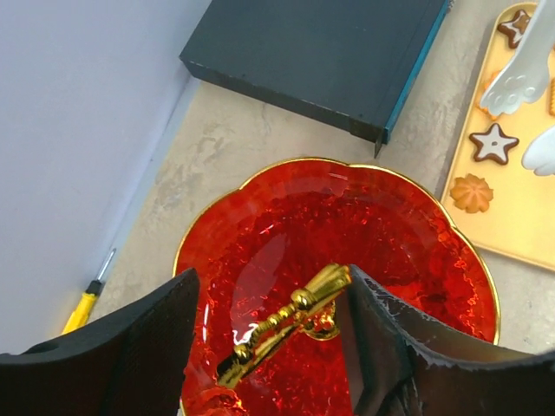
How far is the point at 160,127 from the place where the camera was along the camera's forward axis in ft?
1.70

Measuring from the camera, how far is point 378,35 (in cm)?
43.4

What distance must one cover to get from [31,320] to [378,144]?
1.464ft

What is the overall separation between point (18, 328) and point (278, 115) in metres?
0.39

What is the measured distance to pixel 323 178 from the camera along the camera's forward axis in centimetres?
19.2

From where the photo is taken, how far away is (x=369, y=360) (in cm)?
9.1

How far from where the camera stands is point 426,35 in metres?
0.42

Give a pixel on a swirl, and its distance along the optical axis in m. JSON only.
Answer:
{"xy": [472, 192], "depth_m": 0.393}

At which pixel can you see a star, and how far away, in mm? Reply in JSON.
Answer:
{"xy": [495, 143], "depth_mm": 402}

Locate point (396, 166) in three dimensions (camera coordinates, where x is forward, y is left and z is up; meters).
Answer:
(0.431, -0.139, 0.048)

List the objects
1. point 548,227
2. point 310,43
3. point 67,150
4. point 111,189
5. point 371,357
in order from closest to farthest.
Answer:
point 371,357 → point 548,227 → point 67,150 → point 310,43 → point 111,189

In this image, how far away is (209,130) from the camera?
50.1 centimetres

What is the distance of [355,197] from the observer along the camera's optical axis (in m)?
0.19

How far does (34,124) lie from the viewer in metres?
0.37

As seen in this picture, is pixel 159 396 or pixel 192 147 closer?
pixel 159 396

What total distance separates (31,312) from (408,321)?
1.552 feet

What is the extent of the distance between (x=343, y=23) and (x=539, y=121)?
0.25 m

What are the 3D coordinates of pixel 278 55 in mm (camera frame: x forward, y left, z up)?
(455, -2, 185)

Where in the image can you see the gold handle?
(292, 311)

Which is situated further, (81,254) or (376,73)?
(81,254)

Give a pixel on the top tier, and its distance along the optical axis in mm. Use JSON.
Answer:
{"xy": [405, 233], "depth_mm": 183}
